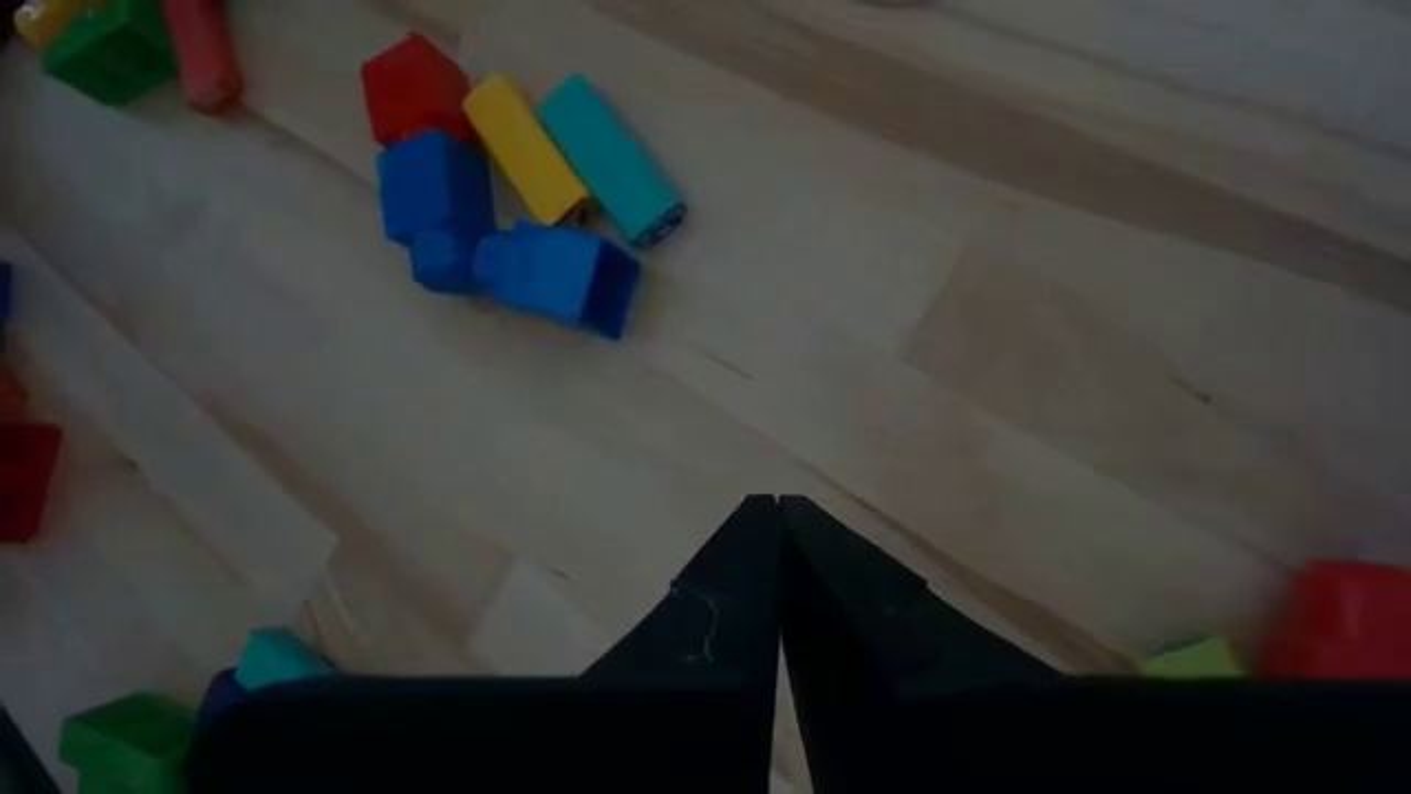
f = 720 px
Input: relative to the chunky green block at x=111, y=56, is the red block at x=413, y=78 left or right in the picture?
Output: right
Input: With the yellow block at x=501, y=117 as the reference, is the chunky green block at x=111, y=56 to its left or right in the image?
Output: left
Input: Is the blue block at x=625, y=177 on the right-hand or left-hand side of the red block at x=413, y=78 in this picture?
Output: right
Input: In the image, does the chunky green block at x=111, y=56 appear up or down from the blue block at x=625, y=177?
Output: up
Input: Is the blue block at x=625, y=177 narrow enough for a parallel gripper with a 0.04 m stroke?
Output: yes
